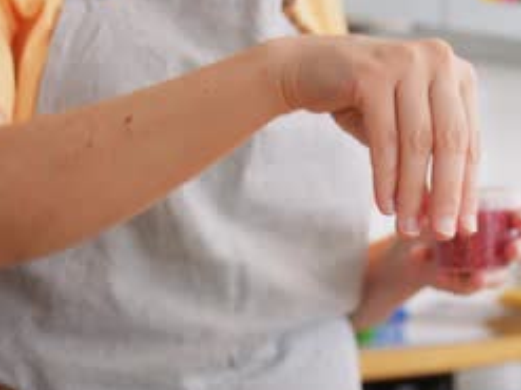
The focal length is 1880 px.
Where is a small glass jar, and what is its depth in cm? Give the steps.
Position in the image: (488, 232)
Edge pixels: (454, 270), (519, 192)
Size in pixels = √((519 − 454)² + (270 − 192)²) = 102 px
Actual size ≈ 7.3 cm
Depth = focal length × actual size ÷ size in pixels = 1880 × 7.3 ÷ 102 = 134.5 cm
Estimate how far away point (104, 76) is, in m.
1.35
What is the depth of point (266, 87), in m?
1.13
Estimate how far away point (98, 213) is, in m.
1.21
